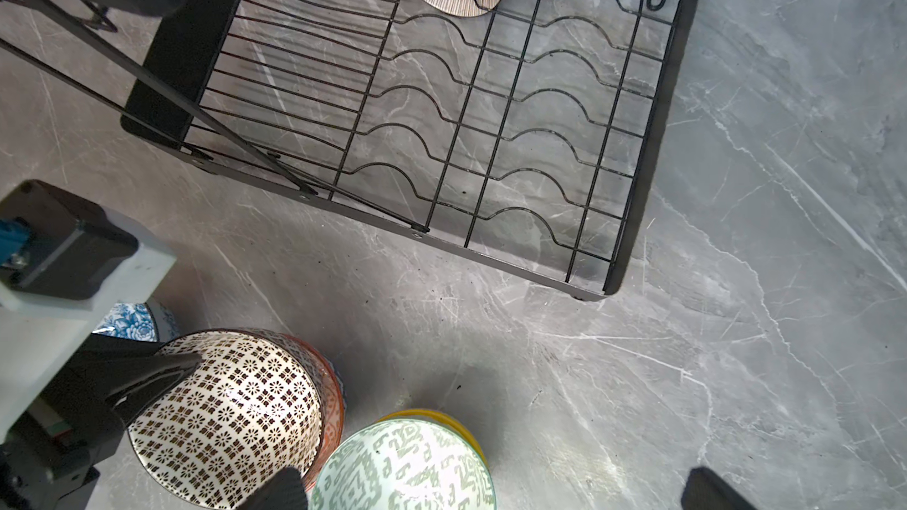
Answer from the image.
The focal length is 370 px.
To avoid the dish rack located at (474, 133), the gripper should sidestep right.
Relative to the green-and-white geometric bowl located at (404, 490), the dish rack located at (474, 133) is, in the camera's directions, 5.0 cm to the right, 27.9 cm up and 6.3 cm forward.
